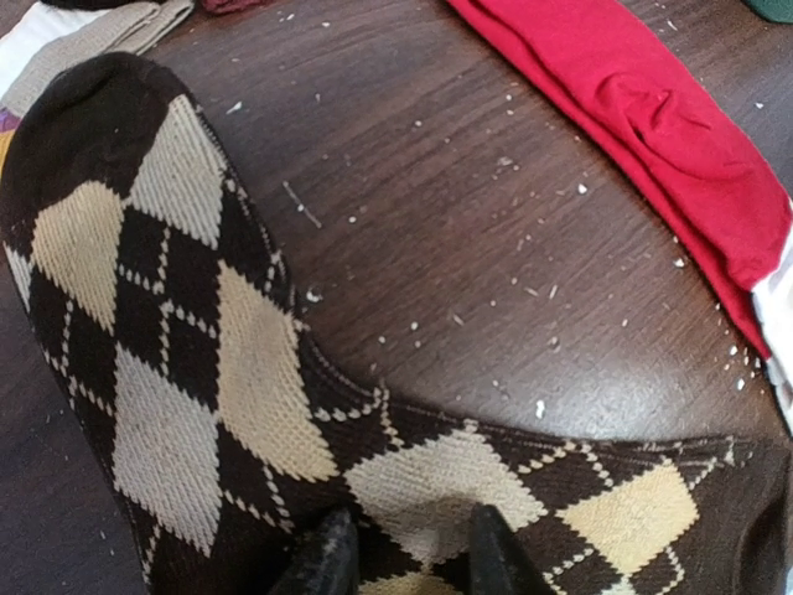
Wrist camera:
### Seen in this image, does the gripper lie right or left of the red sock at 587,52?
Options: right | left
left

### With the gripper fixed, is moving the argyle sock at 227,434 to the right what it would take to align them?
Options: No | Yes
Yes

### To get the argyle sock at 227,434 to the red sock at 587,52, which way does it have to go in the frame: down or up?
Options: up | down
up

### When the red sock at 587,52 is moved over to the argyle sock at 227,434, does it end up farther from the camera or closer to it?
Options: farther | closer
closer

